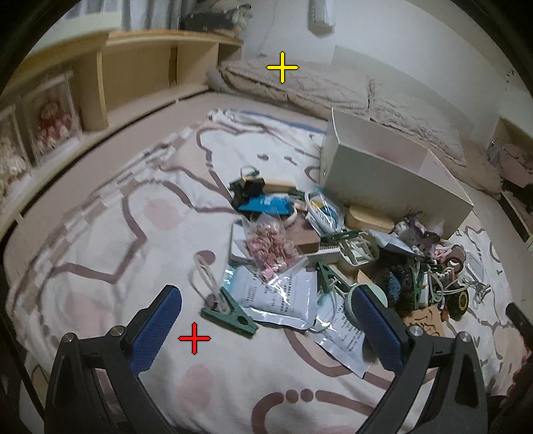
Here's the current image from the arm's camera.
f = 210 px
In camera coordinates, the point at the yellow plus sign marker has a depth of 74.7 cm.
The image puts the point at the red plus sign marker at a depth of 14.9 cm.
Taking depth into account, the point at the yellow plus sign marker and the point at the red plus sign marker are 105.2 cm apart.
